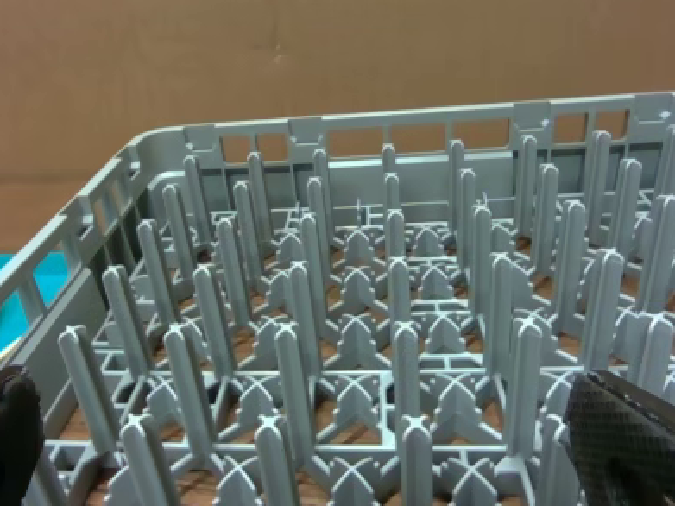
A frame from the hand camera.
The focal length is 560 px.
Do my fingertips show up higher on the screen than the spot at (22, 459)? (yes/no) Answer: Yes.
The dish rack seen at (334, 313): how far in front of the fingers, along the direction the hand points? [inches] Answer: Looking down the gripper's axis, the fingertips are behind the dish rack seen at (334, 313) by 9 inches.
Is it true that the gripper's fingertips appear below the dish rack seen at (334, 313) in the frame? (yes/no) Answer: Yes.
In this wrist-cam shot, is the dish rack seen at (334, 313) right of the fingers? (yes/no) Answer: yes
